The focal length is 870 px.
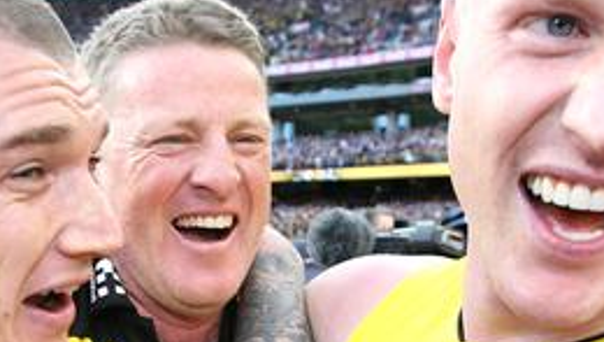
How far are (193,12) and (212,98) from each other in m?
0.27

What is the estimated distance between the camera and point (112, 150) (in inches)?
97.7

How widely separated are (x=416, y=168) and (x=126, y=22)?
3154 cm

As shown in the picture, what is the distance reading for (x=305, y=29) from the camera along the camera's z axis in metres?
40.9

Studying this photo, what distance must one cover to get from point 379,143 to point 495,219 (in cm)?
3562

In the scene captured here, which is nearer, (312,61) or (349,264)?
(349,264)

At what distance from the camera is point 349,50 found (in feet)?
127

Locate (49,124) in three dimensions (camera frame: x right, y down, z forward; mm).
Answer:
(-519, -97, 1756)

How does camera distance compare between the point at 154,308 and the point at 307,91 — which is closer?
the point at 154,308

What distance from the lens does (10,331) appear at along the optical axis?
1.71m

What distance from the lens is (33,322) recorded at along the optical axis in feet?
5.82

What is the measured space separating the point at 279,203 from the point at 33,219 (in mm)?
37260

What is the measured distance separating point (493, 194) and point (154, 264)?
1.11 meters

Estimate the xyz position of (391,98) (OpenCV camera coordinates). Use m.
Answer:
(3.66, -2.97, 38.10)

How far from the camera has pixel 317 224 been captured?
288 inches

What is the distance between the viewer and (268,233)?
298 cm

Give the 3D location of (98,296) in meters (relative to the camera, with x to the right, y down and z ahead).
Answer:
(-0.54, 0.33, 2.26)

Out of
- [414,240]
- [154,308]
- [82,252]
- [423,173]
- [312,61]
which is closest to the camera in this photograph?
[82,252]

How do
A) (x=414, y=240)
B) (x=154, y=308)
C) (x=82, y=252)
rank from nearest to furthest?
(x=82, y=252) → (x=154, y=308) → (x=414, y=240)

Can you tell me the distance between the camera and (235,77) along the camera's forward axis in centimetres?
252

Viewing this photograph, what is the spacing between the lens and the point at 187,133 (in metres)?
2.47

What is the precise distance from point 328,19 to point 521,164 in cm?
3964
